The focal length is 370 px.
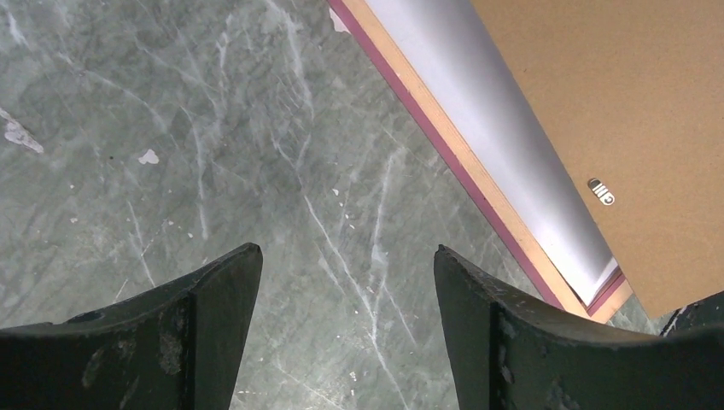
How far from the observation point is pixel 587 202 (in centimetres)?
26.9

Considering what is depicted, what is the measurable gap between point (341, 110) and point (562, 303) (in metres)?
0.247

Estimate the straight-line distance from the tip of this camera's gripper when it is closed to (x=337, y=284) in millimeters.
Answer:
144

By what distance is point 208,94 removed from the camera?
27.1cm

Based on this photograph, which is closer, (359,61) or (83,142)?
(83,142)

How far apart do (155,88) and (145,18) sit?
5.1 centimetres

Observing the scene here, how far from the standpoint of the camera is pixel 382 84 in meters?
0.302

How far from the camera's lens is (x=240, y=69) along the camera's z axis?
0.277 m

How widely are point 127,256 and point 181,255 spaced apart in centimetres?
3.5

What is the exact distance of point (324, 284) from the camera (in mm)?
284

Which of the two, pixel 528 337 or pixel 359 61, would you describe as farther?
pixel 359 61

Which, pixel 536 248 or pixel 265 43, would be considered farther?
pixel 536 248

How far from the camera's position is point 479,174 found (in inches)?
11.85

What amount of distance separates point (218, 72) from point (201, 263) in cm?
14.2

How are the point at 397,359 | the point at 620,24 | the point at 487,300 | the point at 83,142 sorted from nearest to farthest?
the point at 487,300 → the point at 620,24 → the point at 83,142 → the point at 397,359

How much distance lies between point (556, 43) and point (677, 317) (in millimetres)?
315

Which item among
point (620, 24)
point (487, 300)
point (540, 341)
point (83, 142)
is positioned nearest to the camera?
point (540, 341)

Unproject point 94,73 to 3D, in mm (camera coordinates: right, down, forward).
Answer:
(-186, -93, 254)

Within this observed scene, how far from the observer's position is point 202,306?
3.72 inches

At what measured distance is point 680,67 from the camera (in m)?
0.226

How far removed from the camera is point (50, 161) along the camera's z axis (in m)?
0.246

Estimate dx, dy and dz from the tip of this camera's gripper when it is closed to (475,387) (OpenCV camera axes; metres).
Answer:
(0.036, 0.030, -0.054)

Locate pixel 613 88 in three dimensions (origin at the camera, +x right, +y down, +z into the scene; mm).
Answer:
(165, -78, 238)

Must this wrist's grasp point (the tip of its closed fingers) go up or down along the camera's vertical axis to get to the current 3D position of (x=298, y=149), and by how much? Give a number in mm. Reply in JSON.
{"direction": "up", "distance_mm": 62}

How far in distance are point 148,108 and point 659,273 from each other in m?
0.396

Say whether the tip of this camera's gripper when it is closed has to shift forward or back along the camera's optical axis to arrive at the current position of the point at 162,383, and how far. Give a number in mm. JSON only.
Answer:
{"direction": "back", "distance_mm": 73}

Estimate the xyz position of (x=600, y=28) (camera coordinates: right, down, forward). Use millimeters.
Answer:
(150, -112, 228)
